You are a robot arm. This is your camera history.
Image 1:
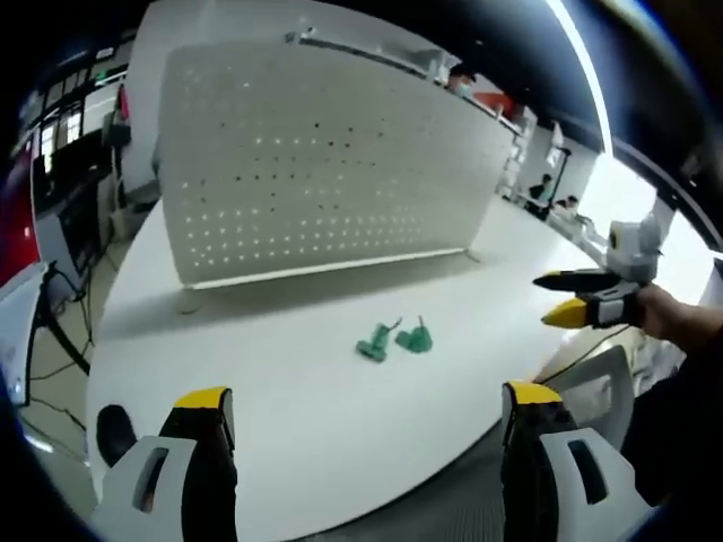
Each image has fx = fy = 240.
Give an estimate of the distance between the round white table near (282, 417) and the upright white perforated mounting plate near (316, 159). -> Around 13.2 inches.
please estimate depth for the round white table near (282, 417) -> Around 8.8 inches.
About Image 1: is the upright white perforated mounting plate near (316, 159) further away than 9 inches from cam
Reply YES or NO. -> YES.
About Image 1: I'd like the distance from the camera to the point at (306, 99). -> Around 9.6 inches.
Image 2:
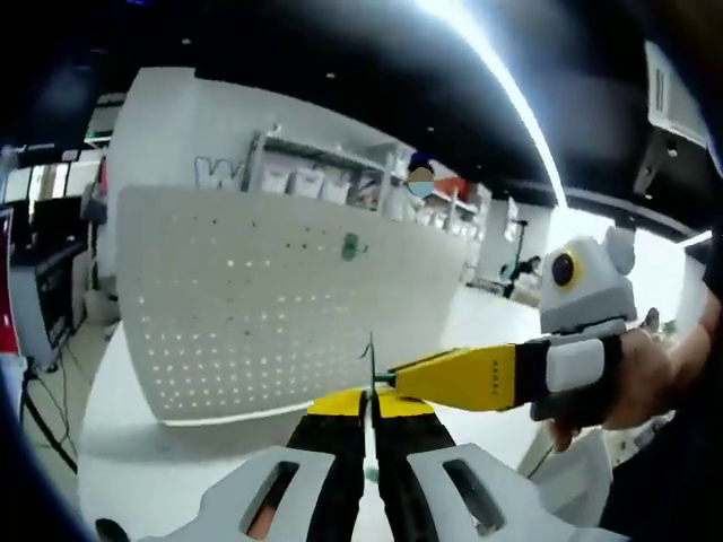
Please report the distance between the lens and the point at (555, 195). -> Around 143.8 inches.
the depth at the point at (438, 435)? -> Around 2.5 inches.
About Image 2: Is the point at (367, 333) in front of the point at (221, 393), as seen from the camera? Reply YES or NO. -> NO.
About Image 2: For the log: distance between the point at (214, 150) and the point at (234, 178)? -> Around 16.7 inches.
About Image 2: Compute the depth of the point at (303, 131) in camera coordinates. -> Around 96.2 inches.
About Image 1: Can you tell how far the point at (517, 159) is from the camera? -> Around 141.5 inches.
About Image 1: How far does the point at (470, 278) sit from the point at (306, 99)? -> Around 19.7 inches.
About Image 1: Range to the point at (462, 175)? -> Around 18.3 inches.
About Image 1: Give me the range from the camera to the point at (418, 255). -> Around 22.1 inches.
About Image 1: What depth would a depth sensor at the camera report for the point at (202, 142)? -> Around 8.4 inches.
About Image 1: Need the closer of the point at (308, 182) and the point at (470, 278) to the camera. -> The point at (308, 182).
